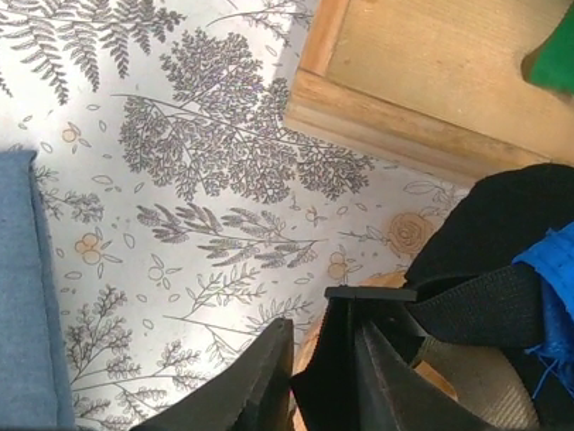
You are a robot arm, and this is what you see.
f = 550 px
**how about the black strap near <465, 308>, is it farther than 50mm from the camera**
Yes.

**Determine whether the spot at pixel <325, 387> is positioned farther from the camera than the spot at pixel <513, 75>.**
No.

**Between the spot at pixel <477, 317> and the spot at pixel <30, 74>, what's closest to the camera?**
The spot at pixel <477, 317> sits closer.

**Say the depth of the spot at pixel <438, 67>. Give it in mm.**
Looks like 355mm.

**What's the range from the camera to the spot at pixel <470, 13>? Give it in mm.**
Somewhere near 364mm.

**Could you check if the spot at pixel <14, 47> is closer to the camera than 200mm?**
No.

**In three-dimensional space, how far apart are the spot at pixel <513, 75> and the black strap near <465, 308>? Give it in mm.**
291mm or so.

**Next, the distance between the spot at pixel <30, 74> and the spot at pixel <325, 387>. Give it in mm.**
About 287mm, straight-line.

